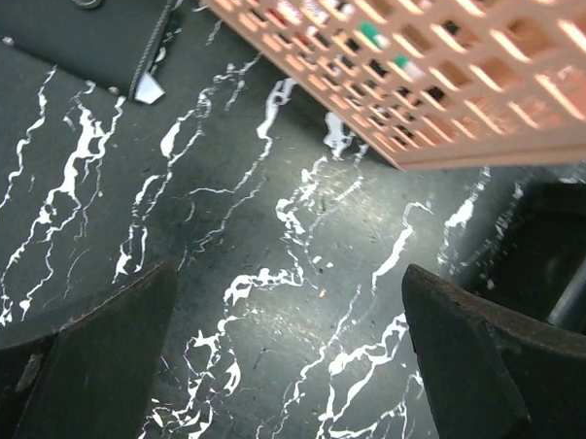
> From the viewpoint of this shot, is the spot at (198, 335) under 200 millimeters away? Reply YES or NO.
NO
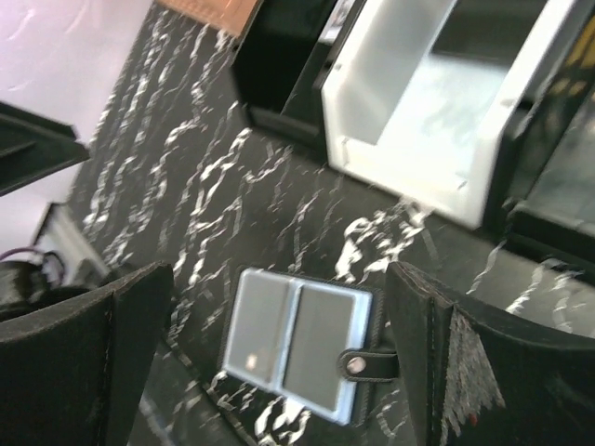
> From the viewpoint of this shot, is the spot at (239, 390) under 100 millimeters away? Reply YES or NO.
NO
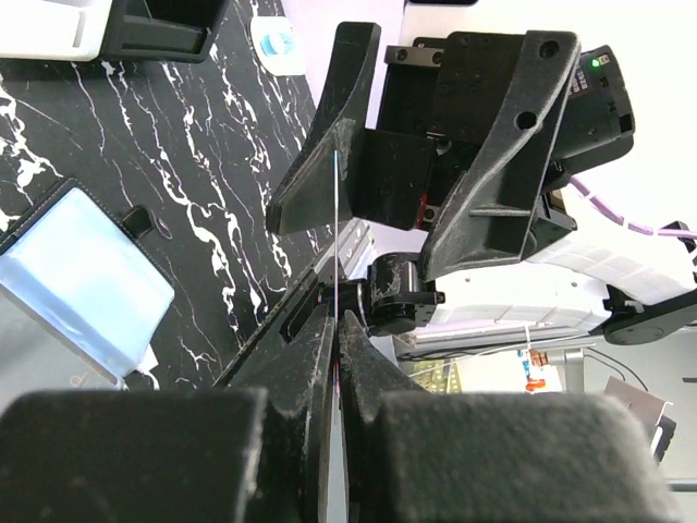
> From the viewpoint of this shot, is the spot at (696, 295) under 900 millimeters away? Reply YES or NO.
YES
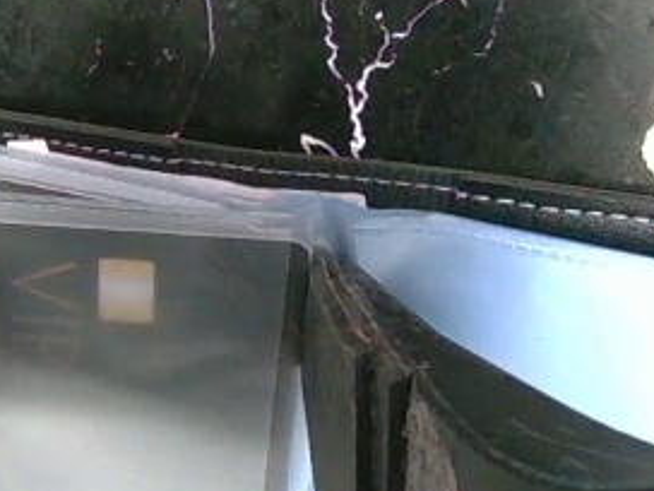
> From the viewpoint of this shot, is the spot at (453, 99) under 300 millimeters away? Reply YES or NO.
YES
